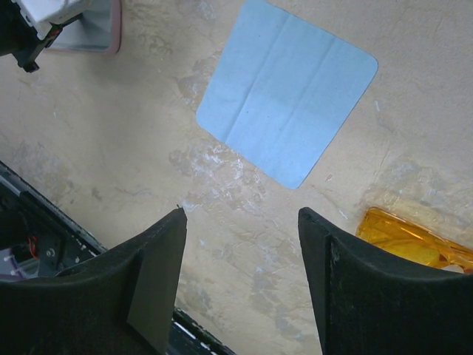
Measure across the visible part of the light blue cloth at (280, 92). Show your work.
Actual size ≈ 13.5 cm
Opposite edges: (245, 157), (316, 27)
Size in pixels = sqrt((316 - 245)^2 + (157 - 27)^2) = 148 px
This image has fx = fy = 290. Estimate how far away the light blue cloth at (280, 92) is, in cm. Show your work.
Depth = focal length * actual size / size in pixels = 290 * 13.5 / 148 = 26.5 cm
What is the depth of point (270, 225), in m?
0.304
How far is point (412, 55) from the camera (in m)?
0.224
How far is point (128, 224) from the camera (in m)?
0.399
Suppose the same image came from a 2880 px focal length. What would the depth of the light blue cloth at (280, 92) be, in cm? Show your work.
Depth = focal length * actual size / size in pixels = 2880 * 13.5 / 148 = 262.7 cm
